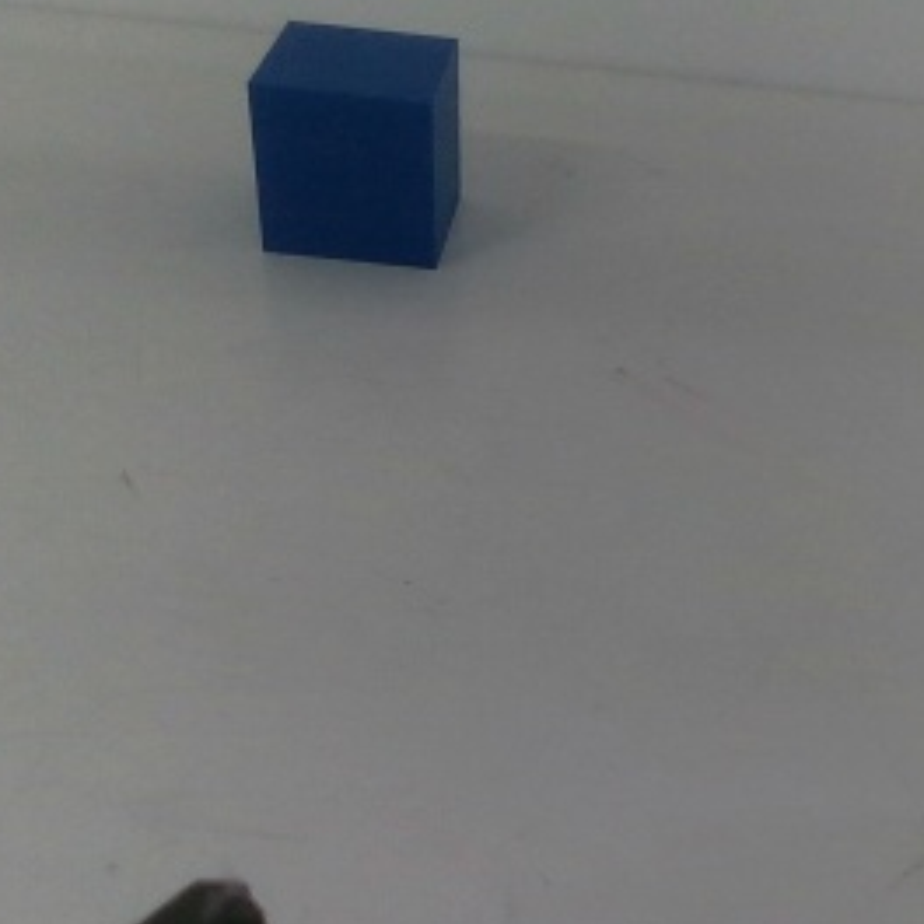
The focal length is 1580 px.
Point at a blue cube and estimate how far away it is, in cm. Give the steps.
Location: (351, 141)
Edge pixels: (355, 29), (355, 260)
Size in pixels = 260 - 29 = 231 px
Physical size: about 6.7 cm
Depth = focal length * physical size / size in pixels = 1580 * 6.7 / 231 = 45.8 cm
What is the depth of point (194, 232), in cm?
48.0
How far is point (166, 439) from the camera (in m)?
0.40
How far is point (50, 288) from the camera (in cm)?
44.7
